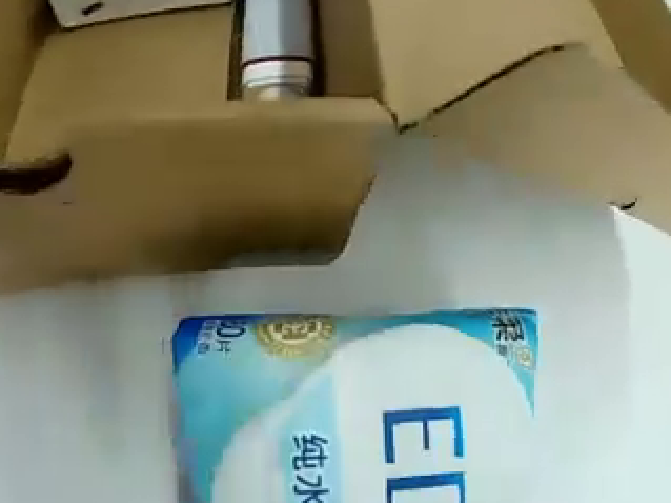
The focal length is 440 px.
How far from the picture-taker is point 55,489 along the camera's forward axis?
144 mm

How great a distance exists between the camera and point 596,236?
0.575 feet

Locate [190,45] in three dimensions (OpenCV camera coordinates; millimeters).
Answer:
(-66, -100, 185)

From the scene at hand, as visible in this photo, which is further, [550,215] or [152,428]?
[550,215]

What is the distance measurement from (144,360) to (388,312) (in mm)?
96

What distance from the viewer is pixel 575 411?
0.159 metres

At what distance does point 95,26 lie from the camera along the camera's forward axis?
7.37 inches

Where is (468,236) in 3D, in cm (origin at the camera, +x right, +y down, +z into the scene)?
(5.2, -0.7, 17.1)

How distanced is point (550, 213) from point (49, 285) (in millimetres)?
211

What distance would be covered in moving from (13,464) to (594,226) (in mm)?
287

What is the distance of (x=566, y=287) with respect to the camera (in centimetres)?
17.0

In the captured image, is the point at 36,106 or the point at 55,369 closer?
the point at 55,369

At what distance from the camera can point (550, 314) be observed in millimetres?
167

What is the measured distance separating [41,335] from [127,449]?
6.3cm

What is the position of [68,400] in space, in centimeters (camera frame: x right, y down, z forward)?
(-11.2, 5.7, 15.3)

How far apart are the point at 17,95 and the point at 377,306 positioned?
20.3 cm

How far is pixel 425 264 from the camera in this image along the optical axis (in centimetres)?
16.8

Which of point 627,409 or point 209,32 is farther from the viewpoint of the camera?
point 209,32

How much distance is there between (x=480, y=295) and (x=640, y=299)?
8.5 cm

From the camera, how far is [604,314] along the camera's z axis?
0.168m

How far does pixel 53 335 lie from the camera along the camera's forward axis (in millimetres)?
158
